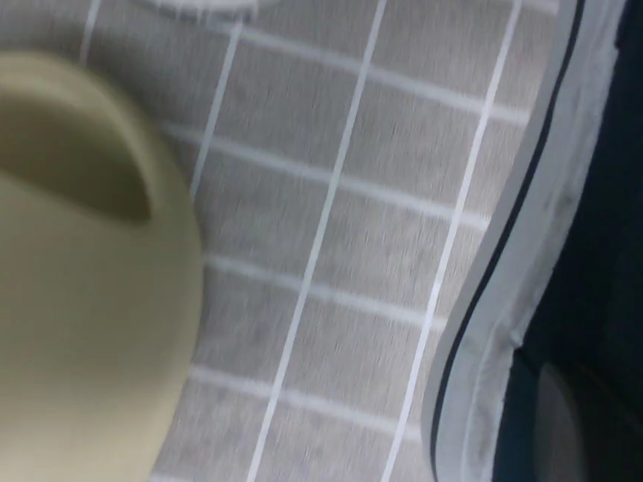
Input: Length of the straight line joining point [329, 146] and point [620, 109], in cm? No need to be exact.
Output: 15 centimetres
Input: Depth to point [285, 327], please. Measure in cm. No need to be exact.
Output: 26 centimetres
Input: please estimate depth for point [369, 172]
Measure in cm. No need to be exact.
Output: 26 centimetres
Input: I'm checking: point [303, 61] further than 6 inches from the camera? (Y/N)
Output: Y
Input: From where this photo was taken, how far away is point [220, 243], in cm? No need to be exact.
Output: 25 centimetres
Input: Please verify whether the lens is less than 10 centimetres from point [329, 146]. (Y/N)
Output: N
